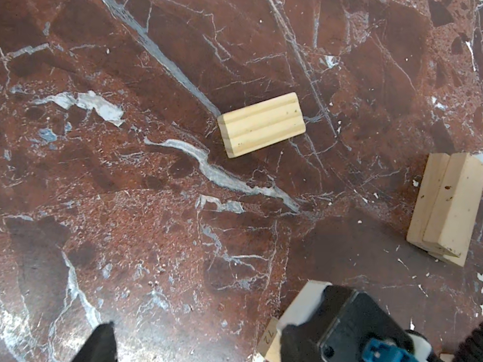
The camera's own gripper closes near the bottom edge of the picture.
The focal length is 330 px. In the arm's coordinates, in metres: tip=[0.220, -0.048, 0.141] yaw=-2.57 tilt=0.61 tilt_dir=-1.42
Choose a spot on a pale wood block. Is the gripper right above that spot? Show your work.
Pale wood block: pixel (436, 164)
Spot straight below the gripper: (143, 256)
Error right in the picture ~ 0.243 m
Error up in the picture ~ 0.059 m
Picture right, in the arm's axes = (cos(yaw), sin(yaw)) = (cos(-2.57), sin(-2.57)) = (-0.841, -0.541)
Picture up, in the arm's axes = (-sin(yaw), cos(yaw)) = (0.541, -0.841)
Move = error right * picture right + error up * picture up = 0.243 * (-0.841, -0.541) + 0.059 * (0.541, -0.841) = (-0.172, -0.181) m
Goal = tip + move = (0.220, -0.048) + (-0.172, -0.181) = (0.048, -0.229) m
Length of the move = sqrt((-0.172)**2 + (-0.181)**2) = 0.250 m
Lined up (within 0.02 m)? 0.250 >= 0.02, so no
